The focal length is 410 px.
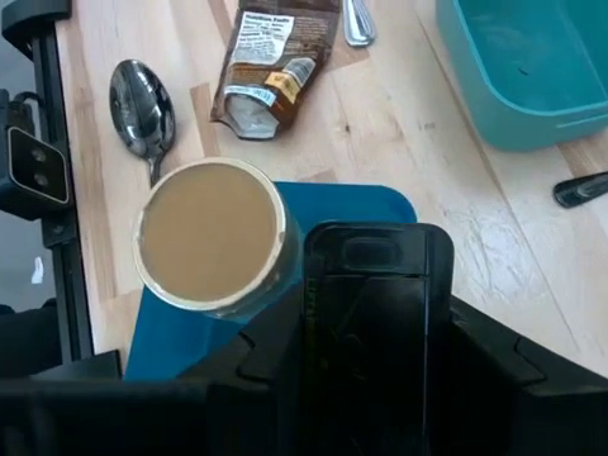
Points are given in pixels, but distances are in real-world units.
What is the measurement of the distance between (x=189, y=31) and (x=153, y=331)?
0.243 metres

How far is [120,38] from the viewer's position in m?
0.338

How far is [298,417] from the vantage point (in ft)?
0.266

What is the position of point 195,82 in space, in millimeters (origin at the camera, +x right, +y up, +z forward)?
(-80, 108, 312)

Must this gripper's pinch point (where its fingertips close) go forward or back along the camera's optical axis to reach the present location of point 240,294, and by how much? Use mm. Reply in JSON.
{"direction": "forward", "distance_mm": 32}

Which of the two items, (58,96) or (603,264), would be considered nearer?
(603,264)

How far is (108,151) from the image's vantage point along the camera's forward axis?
12.06 inches

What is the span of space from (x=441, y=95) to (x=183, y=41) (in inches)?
7.96

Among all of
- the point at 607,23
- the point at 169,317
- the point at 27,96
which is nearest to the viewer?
the point at 169,317

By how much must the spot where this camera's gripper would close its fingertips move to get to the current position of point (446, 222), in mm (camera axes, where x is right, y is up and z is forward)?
(71, 23, 140)

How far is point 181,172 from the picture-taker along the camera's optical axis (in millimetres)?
159

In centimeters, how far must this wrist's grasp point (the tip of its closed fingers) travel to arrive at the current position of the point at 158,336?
13.1

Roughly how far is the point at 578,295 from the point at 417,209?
10.3 centimetres

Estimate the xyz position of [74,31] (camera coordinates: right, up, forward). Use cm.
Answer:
(-18.9, 16.2, 34.9)

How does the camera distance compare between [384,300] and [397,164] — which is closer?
[384,300]

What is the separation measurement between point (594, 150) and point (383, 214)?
152 millimetres

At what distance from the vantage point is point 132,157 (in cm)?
30.1

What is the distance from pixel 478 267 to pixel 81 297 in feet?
0.823

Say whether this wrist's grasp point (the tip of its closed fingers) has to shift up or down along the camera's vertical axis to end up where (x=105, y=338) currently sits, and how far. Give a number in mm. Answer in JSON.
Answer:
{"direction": "down", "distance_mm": 50}

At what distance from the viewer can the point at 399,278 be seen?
0.079 m

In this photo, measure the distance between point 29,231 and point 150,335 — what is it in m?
1.335

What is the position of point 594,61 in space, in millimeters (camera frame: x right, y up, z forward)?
(187, 107, 253)

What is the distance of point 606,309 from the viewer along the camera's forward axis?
21.8cm

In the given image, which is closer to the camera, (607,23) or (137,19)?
(607,23)

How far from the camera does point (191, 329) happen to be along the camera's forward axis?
24.0 centimetres

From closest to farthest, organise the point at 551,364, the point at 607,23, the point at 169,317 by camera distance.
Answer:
the point at 551,364, the point at 169,317, the point at 607,23

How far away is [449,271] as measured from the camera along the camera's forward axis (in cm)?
8.1
